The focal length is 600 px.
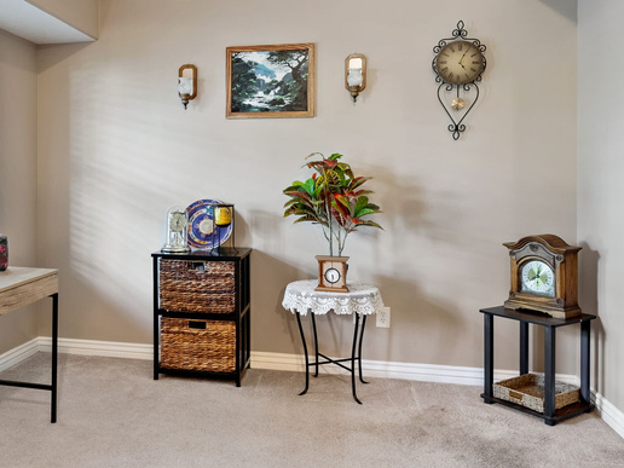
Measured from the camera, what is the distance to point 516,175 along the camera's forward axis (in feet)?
13.0

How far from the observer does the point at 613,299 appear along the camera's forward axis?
3570 mm

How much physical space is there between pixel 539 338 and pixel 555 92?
149 cm

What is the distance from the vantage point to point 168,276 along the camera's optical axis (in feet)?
12.1

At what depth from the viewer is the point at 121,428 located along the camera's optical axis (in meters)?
3.04

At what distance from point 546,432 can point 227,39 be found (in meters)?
2.94

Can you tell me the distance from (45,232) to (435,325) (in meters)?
2.77

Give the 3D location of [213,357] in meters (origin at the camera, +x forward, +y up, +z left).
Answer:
(3.77, -0.77, 0.63)

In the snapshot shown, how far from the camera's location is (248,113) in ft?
13.1

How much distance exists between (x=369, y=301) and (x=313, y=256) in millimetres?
658

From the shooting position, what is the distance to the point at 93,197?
4.13 meters

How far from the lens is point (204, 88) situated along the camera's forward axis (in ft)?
13.2

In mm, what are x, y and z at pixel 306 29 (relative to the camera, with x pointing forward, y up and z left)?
(3959, 1348, 49)

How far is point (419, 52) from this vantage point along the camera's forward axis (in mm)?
3933

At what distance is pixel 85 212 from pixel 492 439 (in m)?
2.88

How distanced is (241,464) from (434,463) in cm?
87

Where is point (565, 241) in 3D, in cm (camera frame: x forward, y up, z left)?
(397, -3, -146)

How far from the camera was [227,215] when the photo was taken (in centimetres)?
392
